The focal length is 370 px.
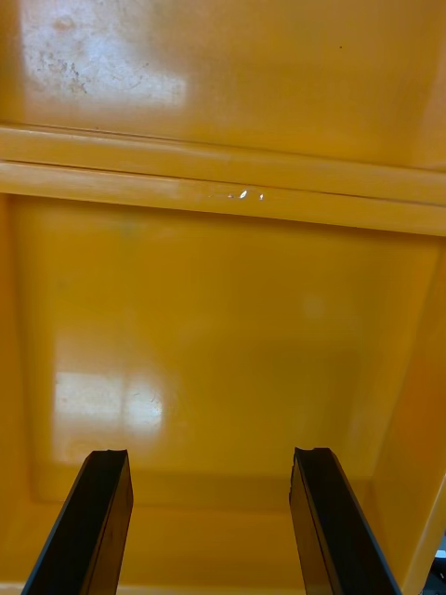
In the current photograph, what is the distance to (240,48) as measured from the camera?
0.709ft

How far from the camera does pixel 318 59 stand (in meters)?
0.22

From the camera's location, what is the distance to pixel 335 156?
0.777 ft

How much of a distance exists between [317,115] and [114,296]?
0.18 metres

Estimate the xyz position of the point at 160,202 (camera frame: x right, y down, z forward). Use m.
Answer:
(-0.027, -0.043, 0.181)

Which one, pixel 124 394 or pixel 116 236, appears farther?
pixel 124 394

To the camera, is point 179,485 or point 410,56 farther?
point 179,485

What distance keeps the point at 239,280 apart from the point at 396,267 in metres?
0.11

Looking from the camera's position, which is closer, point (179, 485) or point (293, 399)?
point (293, 399)

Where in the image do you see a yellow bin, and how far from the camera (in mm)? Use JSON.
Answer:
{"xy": [223, 325], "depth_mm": 271}

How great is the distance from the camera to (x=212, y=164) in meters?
0.17

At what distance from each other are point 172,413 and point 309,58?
26.8 cm

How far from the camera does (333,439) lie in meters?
0.31

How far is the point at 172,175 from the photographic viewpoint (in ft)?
0.58

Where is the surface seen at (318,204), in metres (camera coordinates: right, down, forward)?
(0.052, -0.042, 0.183)

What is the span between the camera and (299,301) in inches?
10.54

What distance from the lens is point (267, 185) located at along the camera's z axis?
17.9 cm

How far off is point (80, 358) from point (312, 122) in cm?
23.2
